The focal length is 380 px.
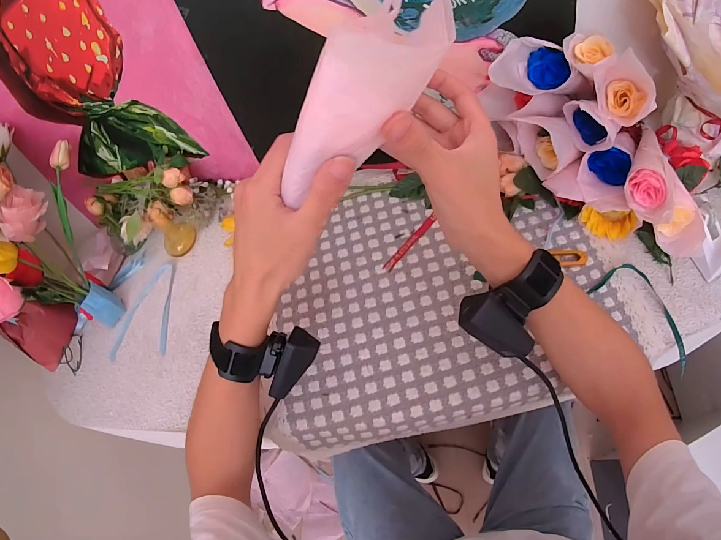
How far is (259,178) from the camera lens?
26.6 cm

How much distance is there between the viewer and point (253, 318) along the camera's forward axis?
29.6 centimetres

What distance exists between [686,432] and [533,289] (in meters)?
1.108

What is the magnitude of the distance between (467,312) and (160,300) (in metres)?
0.444

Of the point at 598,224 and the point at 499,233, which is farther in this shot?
the point at 598,224

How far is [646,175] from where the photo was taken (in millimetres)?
307

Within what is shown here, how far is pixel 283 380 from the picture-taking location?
333 millimetres

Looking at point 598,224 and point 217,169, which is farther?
point 217,169

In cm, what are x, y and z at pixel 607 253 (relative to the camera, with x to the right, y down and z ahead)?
(30.1, -2.0, 39.2)

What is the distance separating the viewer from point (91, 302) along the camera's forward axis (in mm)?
459

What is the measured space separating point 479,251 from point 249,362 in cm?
20.9

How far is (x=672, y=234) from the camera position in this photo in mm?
345

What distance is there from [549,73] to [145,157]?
1.955 feet

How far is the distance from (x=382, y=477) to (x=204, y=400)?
0.403 metres

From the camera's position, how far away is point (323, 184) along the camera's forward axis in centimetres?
25.6

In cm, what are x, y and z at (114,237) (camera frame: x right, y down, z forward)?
(-42.7, -5.3, 55.2)

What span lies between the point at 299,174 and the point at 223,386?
192 mm

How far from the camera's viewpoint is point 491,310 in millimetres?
279

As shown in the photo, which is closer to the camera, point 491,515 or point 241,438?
point 241,438

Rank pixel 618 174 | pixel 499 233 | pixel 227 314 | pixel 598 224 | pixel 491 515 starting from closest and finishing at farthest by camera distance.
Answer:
pixel 499 233 < pixel 227 314 < pixel 618 174 < pixel 598 224 < pixel 491 515

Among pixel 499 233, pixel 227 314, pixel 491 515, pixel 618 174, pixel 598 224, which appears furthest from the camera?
pixel 491 515

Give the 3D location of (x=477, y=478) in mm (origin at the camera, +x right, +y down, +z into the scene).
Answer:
(331, 612, 942)

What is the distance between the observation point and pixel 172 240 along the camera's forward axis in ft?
1.741
